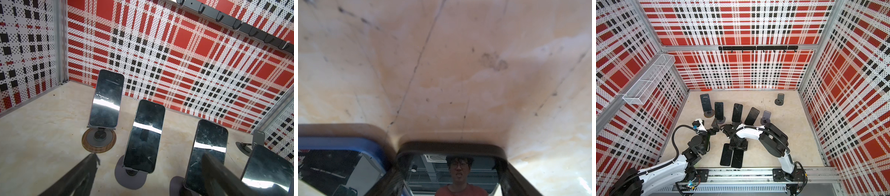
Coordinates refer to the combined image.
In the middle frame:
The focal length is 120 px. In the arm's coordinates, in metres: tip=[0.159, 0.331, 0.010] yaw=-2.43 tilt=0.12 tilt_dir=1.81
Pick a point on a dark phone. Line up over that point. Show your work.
Dark phone: at (479, 165)
Spot straight below the gripper: (450, 171)
Error right in the image ≈ 0.021 m
Error up in the image ≈ 0.012 m
Image right, in the arm's axes = (cos(yaw), sin(yaw)) = (cos(-2.43), sin(-2.43)) = (-0.757, -0.653)
Image up, in the arm's axes = (-sin(yaw), cos(yaw)) = (0.653, -0.757)
Move = error right × image right + error up × image up = 0.021 × (-0.757, -0.653) + 0.012 × (0.653, -0.757) = (-0.008, -0.023) m
New position = tip + move = (0.159, 0.331) + (-0.008, -0.023) = (0.151, 0.308) m
Distance to move = √((-0.008)² + (-0.023)²) = 0.024 m
Lined up to begin with (within 0.02 m)? 0.024 ≥ 0.02, so no
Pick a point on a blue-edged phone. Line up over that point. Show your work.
Blue-edged phone: at (329, 161)
Spot straight below the gripper: (450, 171)
Error right in the image ≈ -0.078 m
Error up in the image ≈ 0.020 m
Image right, in the arm's axes = (cos(yaw), sin(yaw)) = (cos(-2.43), sin(-2.43)) = (-0.757, -0.653)
Image up, in the arm's axes = (-sin(yaw), cos(yaw)) = (0.653, -0.757)
Move = error right × image right + error up × image up = -0.078 × (-0.757, -0.653) + 0.020 × (0.653, -0.757) = (0.072, 0.036) m
New position = tip + move = (0.159, 0.331) + (0.072, 0.036) = (0.231, 0.367) m
Distance to move = √(0.072² + 0.036²) = 0.080 m
Lined up to begin with (within 0.02 m)? 0.080 ≥ 0.02, so no
